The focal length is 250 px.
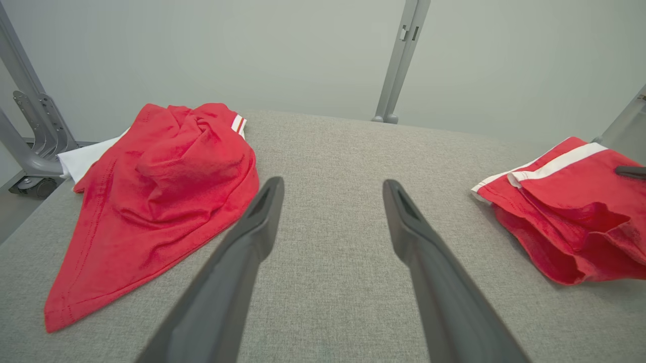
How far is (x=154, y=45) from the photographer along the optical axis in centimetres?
59.9

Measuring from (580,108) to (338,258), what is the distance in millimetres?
1111

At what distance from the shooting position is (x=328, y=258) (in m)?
0.23

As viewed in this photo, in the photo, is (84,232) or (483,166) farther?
(483,166)

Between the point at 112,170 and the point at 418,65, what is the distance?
2.399ft

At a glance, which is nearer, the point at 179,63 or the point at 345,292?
the point at 345,292

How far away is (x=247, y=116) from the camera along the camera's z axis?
42.9 cm

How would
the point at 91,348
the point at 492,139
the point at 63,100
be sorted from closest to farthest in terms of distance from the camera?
the point at 91,348, the point at 492,139, the point at 63,100

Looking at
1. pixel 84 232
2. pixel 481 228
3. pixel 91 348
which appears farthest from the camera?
pixel 481 228

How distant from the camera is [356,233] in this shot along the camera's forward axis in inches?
10.03

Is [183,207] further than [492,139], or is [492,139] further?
[492,139]

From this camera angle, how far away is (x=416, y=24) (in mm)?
625

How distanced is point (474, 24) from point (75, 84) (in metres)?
1.09

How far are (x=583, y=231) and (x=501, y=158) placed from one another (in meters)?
0.20

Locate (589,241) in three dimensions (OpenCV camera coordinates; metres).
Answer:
(0.265, 0.068, 0.229)

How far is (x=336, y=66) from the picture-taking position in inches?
26.26

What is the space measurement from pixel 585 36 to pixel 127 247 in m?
1.14

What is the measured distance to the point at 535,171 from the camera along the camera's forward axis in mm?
293

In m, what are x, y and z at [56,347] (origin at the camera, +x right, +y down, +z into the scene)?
(-0.189, 0.124, 0.159)

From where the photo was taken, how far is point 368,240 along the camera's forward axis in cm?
25.0

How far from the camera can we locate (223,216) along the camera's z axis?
0.804ft

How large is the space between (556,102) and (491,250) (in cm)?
87.8

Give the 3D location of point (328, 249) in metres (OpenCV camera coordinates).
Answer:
(0.007, 0.074, 0.238)
